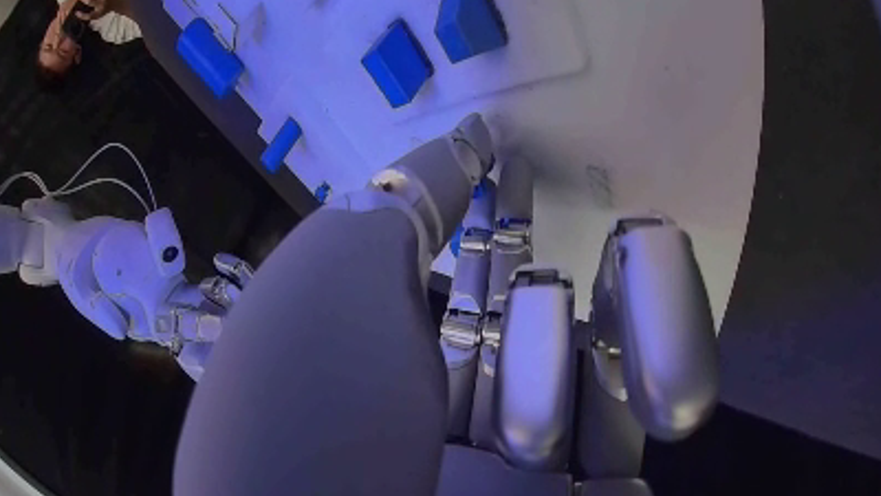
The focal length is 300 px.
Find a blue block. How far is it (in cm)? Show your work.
Pixel: (395, 62)
Opposite edges: (379, 38), (418, 92)
Size in pixels = sqrt((418 - 379)^2 + (92 - 38)^2) = 67 px
Physical size ≈ 2.1 cm
Distance from the camera = focal length * physical size / size in pixels = 300 * 2.1 / 67 = 9.4 cm
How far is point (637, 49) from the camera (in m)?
0.063
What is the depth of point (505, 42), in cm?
8.1
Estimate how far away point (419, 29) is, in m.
0.098
